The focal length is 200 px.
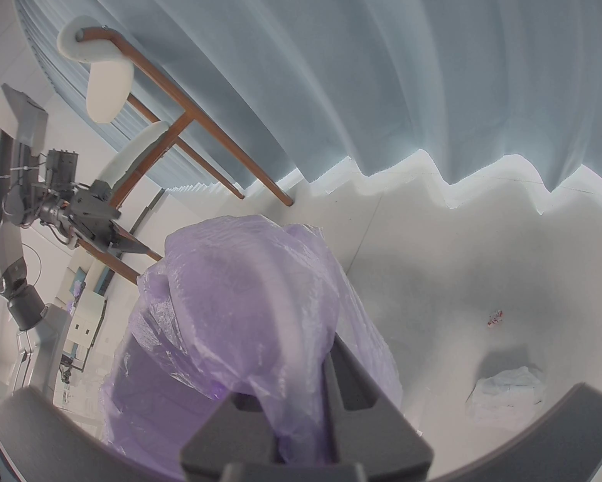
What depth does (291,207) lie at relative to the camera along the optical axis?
549mm

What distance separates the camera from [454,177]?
311mm

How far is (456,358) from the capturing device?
21.3 centimetres

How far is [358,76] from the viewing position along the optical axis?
0.282 metres

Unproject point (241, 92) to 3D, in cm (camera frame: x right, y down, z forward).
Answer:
(-14.1, -34.2, 38.4)

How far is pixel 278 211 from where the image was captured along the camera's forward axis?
583 millimetres

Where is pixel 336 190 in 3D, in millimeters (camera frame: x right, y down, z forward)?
(91, -128, 497)

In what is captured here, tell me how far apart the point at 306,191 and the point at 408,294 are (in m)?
0.374

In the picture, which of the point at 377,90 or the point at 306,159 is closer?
the point at 377,90

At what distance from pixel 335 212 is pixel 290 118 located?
0.832 feet

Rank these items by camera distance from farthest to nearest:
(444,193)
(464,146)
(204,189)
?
1. (204,189)
2. (444,193)
3. (464,146)

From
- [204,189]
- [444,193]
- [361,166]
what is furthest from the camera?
[204,189]

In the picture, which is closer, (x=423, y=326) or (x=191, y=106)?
(x=423, y=326)

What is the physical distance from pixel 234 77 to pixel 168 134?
21.3 cm

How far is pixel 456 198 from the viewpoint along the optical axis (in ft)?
1.055

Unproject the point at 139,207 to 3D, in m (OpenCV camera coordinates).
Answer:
(-2.790, -0.540, 2.862)

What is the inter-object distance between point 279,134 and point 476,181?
464mm

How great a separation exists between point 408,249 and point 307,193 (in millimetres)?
307

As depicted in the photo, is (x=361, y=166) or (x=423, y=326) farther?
(x=361, y=166)

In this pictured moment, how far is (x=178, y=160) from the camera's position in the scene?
1.103 meters

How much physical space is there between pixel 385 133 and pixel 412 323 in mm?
366

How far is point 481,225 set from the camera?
10.73 inches

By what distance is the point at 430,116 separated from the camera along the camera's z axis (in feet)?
0.851
